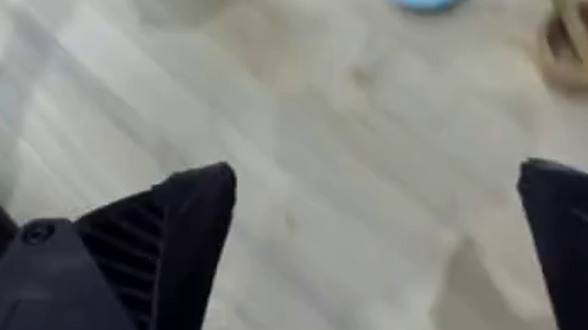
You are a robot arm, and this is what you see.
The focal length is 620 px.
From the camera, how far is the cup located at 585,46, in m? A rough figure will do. It's 0.39 meters away.
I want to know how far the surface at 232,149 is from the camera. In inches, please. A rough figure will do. It's about 21 inches away.
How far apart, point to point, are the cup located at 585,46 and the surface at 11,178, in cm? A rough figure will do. Approximately 51 centimeters.
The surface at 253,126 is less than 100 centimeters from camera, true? yes
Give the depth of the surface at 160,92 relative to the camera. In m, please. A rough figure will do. Roughly 0.56 meters.
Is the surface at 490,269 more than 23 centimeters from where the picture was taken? yes
